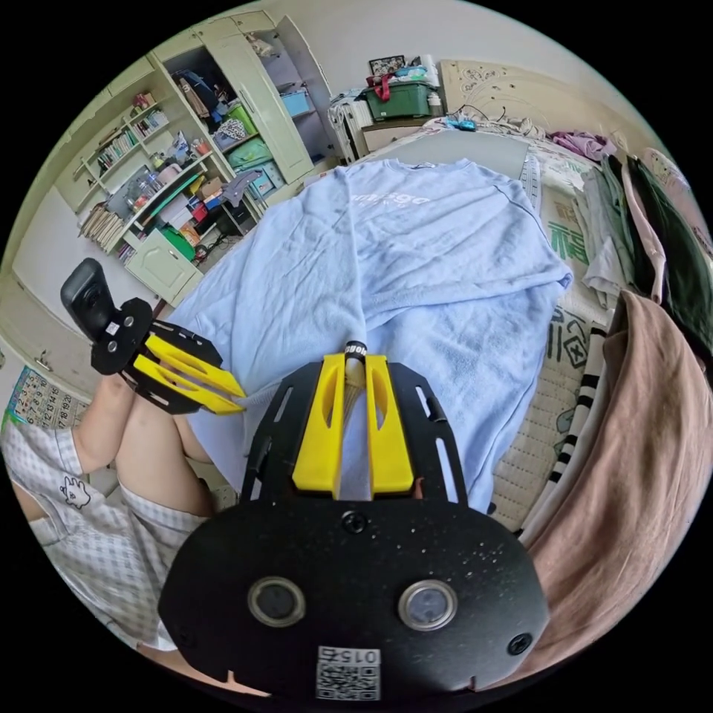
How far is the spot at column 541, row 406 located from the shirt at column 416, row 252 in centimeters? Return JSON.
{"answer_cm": 22.1}

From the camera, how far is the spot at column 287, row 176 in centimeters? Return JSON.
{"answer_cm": 176.9}

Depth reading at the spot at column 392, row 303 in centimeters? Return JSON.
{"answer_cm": 19.8}

